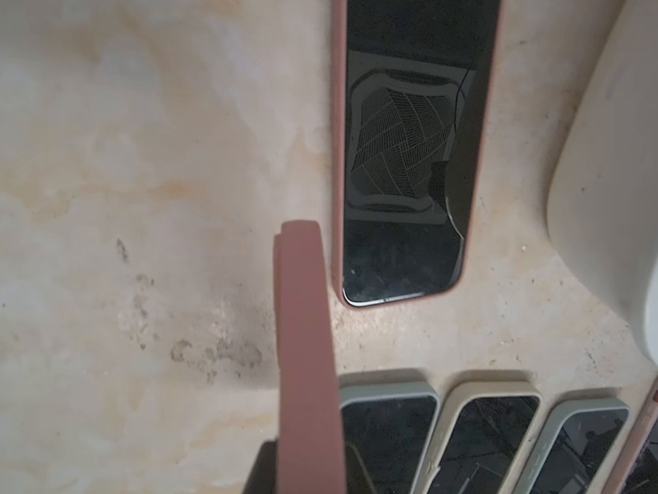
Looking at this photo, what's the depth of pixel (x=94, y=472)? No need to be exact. About 20 cm from the camera.
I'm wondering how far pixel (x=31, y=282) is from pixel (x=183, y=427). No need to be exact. ~11 cm
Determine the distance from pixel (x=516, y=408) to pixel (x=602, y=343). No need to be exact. Around 8 cm, point to point.
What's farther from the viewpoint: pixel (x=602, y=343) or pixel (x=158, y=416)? Pixel (x=602, y=343) is deeper.
